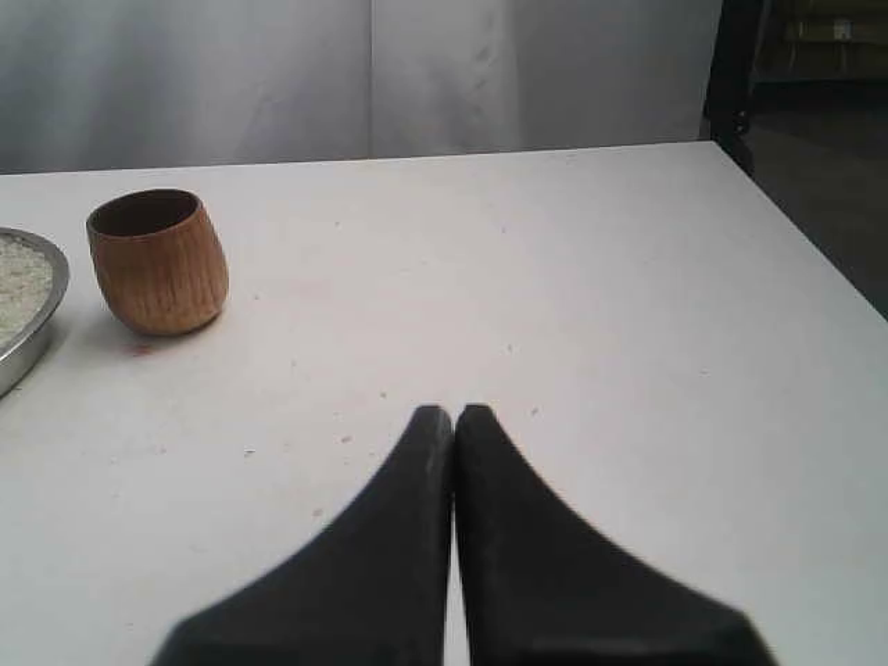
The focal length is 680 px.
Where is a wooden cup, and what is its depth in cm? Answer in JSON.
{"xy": [158, 260], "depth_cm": 39.9}
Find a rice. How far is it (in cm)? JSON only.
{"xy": [25, 271], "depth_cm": 46.1}
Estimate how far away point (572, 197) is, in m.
0.596
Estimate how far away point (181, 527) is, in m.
0.319
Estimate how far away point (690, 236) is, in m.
0.531
